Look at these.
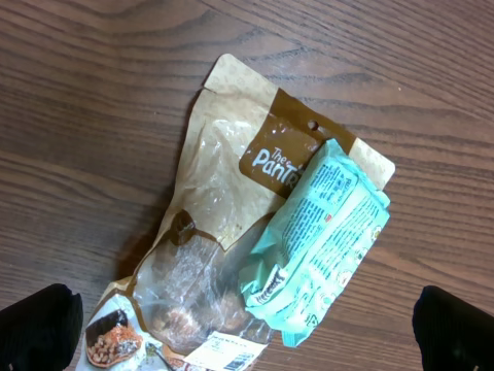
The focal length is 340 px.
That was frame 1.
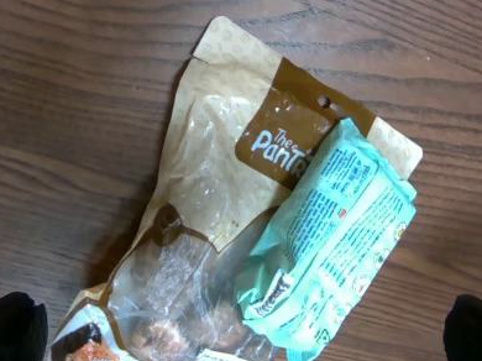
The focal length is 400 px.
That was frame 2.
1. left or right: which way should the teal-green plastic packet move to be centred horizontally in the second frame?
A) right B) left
B
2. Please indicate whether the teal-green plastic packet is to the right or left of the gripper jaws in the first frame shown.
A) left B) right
B
